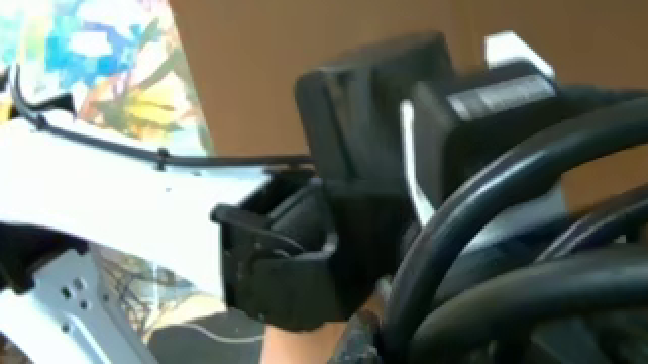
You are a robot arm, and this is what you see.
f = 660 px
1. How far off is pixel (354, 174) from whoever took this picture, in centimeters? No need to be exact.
Around 30 cm
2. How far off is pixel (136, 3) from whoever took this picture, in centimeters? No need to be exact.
Around 261 cm
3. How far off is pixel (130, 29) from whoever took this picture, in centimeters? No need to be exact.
Around 266 cm
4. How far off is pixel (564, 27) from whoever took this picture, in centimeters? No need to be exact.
Around 90 cm
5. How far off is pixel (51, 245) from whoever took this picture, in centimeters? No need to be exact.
Around 49 cm
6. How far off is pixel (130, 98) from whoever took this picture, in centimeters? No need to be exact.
Around 277 cm
